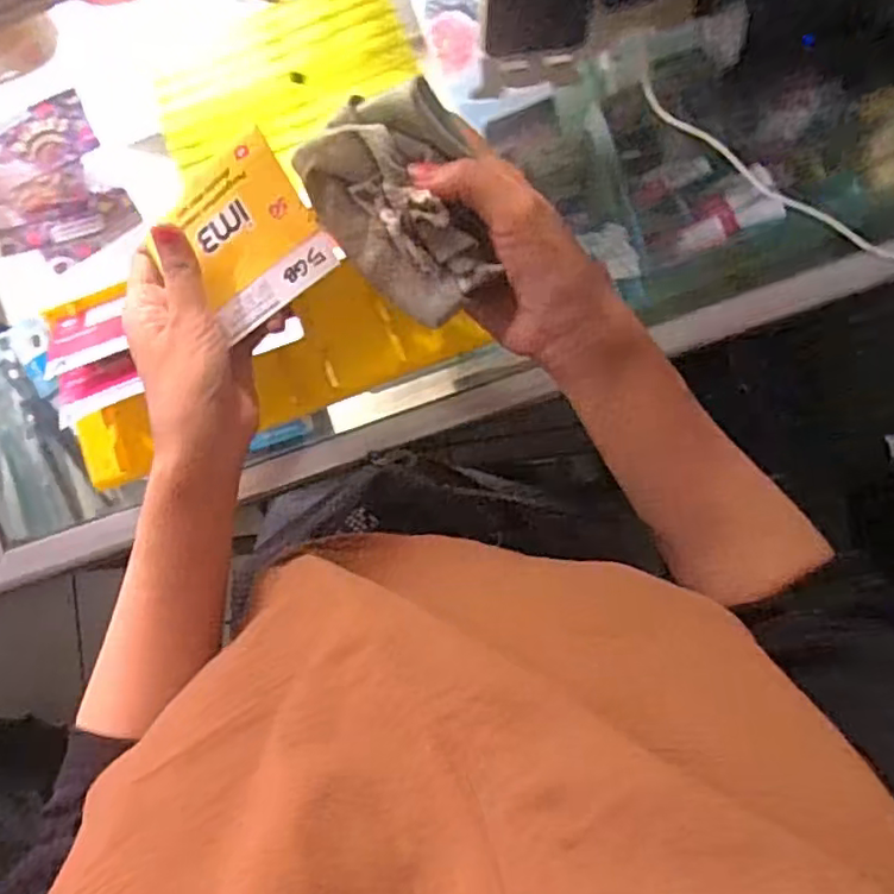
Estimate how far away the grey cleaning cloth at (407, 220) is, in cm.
35.5
